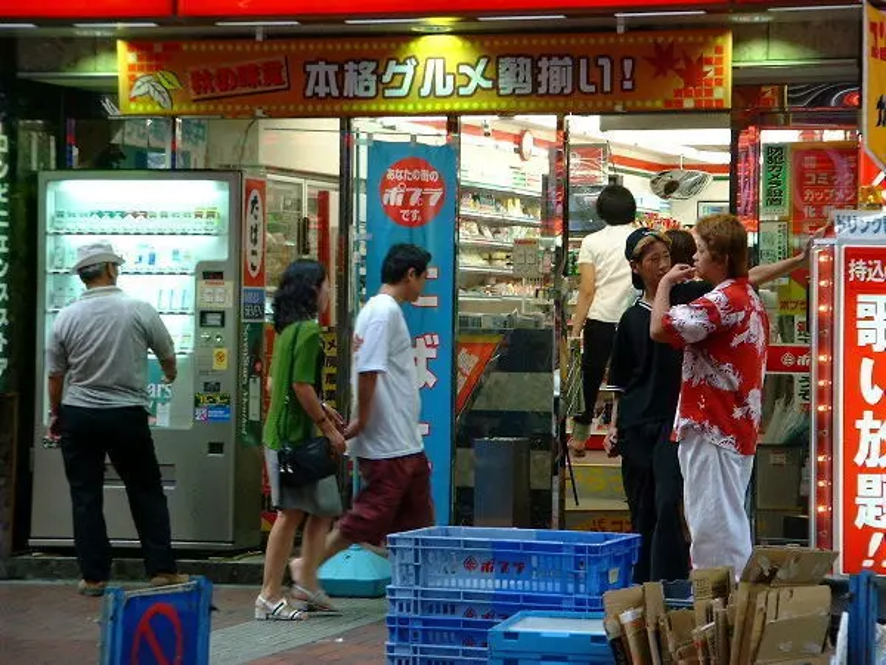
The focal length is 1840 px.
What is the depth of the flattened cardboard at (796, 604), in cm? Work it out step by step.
Edges: (769, 605), (831, 598)
Real size ≈ 17.8 cm
Apparent size = √((831 - 769)² + (605 - 598)²) = 62 px
Distance from the camera = focal length · real size / apparent size = 1840 · 17.8 / 62 = 528.3 cm
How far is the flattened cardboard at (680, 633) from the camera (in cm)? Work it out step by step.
Edges: (678, 609), (683, 664)
Real size ≈ 16.0 cm
Apparent size = √((683 - 678)² + (664 - 609)²) = 55 px
Distance from the camera = focal length · real size / apparent size = 1840 · 16.0 / 55 = 535.3 cm
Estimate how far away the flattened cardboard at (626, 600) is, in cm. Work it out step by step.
Edges: (603, 606), (644, 597)
Real size ≈ 12.1 cm
Apparent size = √((644 - 603)² + (606 - 597)²) = 42 px
Distance from the camera = focal length · real size / apparent size = 1840 · 12.1 / 42 = 530.1 cm
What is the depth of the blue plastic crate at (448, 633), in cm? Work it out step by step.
Edges: (386, 620), (496, 624)
Real size ≈ 36.0 cm
Apparent size = √((496 - 386)² + (624 - 620)²) = 110 px
Distance from the camera = focal length · real size / apparent size = 1840 · 36.0 / 110 = 602.2 cm
